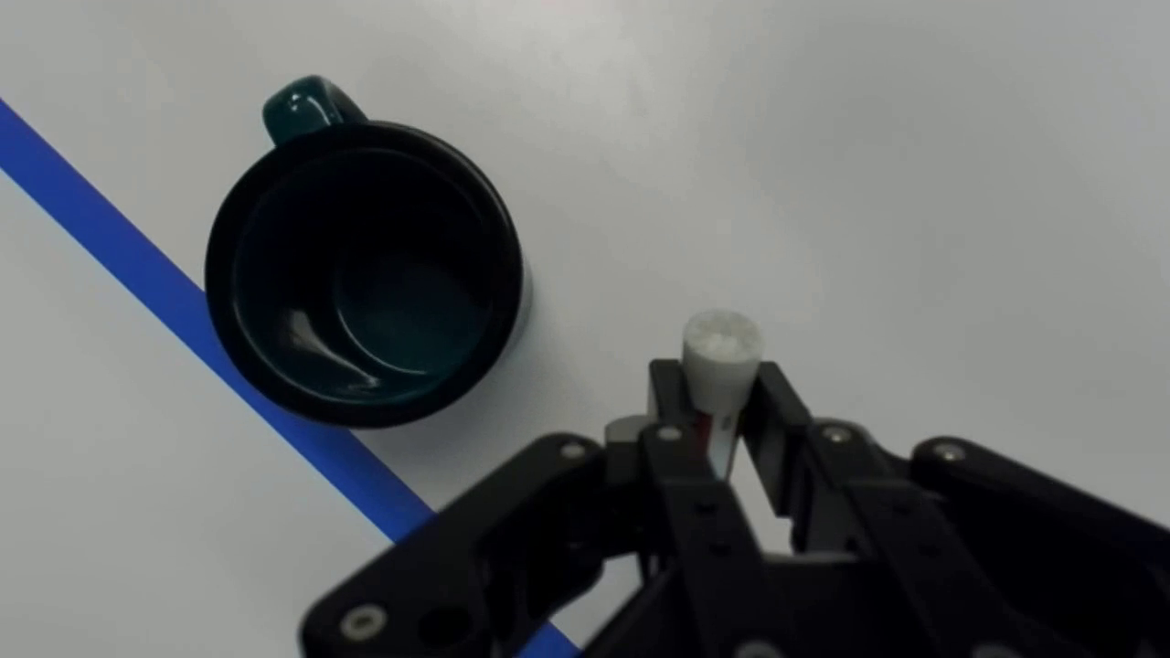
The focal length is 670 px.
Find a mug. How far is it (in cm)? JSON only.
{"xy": [366, 275], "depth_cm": 30.3}
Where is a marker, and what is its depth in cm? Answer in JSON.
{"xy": [722, 370], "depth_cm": 15.8}
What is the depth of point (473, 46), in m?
0.311
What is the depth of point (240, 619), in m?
0.320
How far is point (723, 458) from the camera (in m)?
0.177
